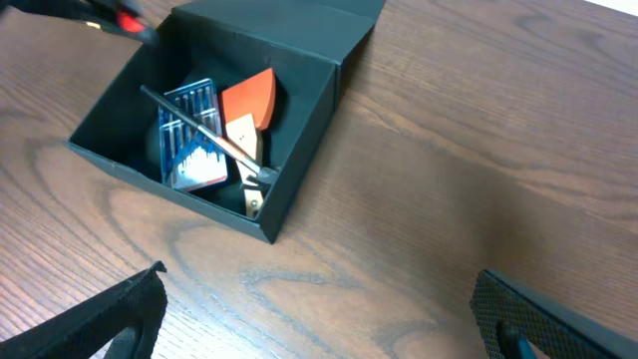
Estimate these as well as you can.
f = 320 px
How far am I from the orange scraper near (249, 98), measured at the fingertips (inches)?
12.0 in

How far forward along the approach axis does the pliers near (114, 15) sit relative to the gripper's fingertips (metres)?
0.214 m

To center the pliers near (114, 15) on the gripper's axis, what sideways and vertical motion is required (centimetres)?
left: 16.3 cm; up: 8.3 cm

